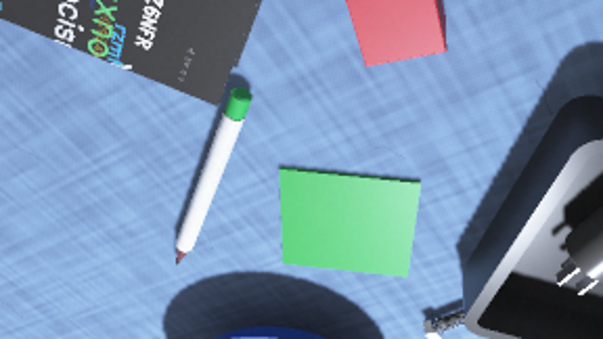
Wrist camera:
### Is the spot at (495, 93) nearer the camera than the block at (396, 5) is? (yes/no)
no

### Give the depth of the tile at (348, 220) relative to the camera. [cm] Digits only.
33.1

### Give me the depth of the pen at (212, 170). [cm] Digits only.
31.3

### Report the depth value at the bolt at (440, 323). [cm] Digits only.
36.5

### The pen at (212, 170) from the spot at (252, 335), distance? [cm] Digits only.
11.0

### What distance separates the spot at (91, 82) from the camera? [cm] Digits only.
30.2

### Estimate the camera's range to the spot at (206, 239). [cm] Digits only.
36.3

